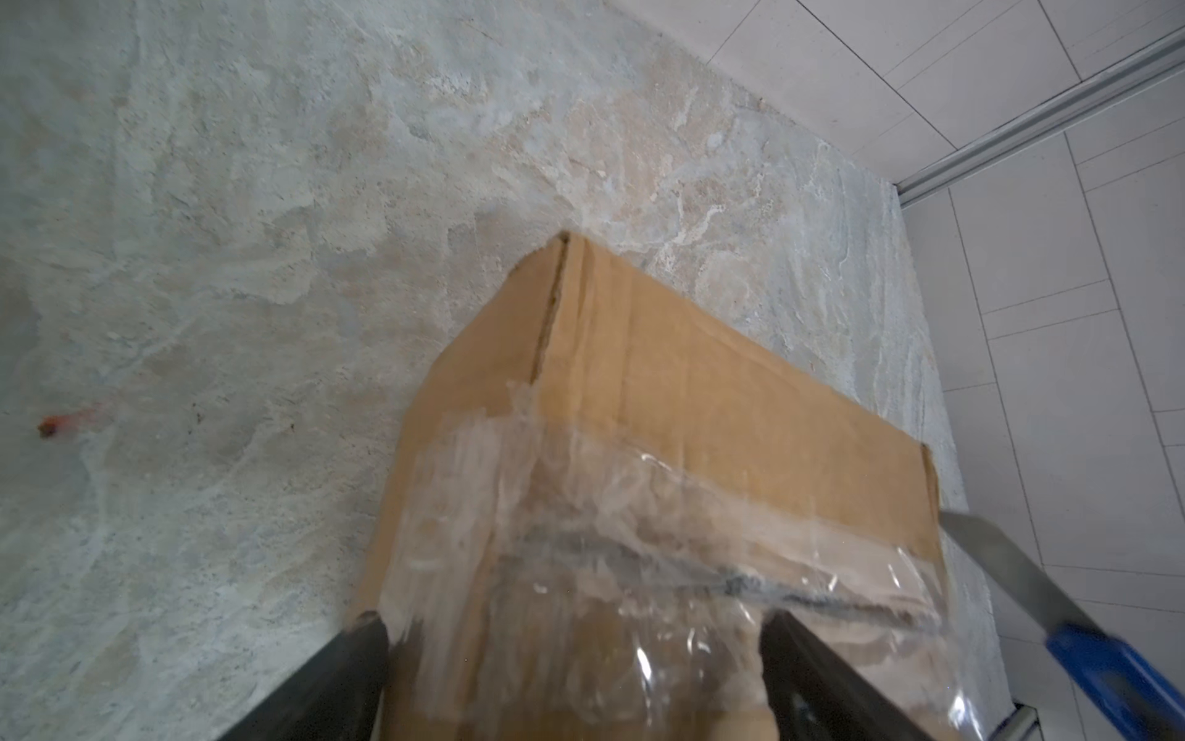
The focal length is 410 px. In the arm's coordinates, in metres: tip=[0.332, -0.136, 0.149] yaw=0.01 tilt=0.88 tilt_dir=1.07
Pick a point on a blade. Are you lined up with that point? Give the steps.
Blade: pixel (1002, 559)
Spot straight below the gripper: (569, 634)
Gap right in the picture ≈ 0.178 m
Gap up in the picture ≈ 0.008 m
Picture right, in the arm's axes = (cos(yaw), sin(yaw)) = (cos(0.01), sin(0.01)) = (1.000, 0.010)
Picture up, in the arm's axes = (-sin(yaw), cos(yaw)) = (-0.010, 1.000)
Move = gap right × picture right + gap up × picture up = 0.178 × (1.000, 0.010) + 0.008 × (-0.010, 1.000) = (0.178, 0.010) m
Target = tip + move = (0.332, -0.136) + (0.178, 0.010) = (0.510, -0.126) m
Length of the move = √(0.178² + 0.010²) = 0.178 m
Lined up (within 0.02 m)? 0.178 ≥ 0.02, so no
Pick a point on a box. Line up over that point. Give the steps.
Box: pixel (713, 502)
Spot straight below the gripper: (569, 634)
Gap right in the picture ≈ 0.031 m
Gap up in the picture ≈ 0.027 m
Picture right, in the arm's axes = (cos(yaw), sin(yaw)) = (cos(0.01), sin(0.01)) = (1.000, 0.010)
Picture up, in the arm's axes = (-sin(yaw), cos(yaw)) = (-0.010, 1.000)
Move = gap right × picture right + gap up × picture up = 0.031 × (1.000, 0.010) + 0.027 × (-0.010, 1.000) = (0.031, 0.027) m
Target = tip + move = (0.332, -0.136) + (0.031, 0.027) = (0.363, -0.109) m
Length of the move = √(0.031² + 0.027²) = 0.041 m
Already lined up (within 0.02 m)? 0.041 ≥ 0.02, so no
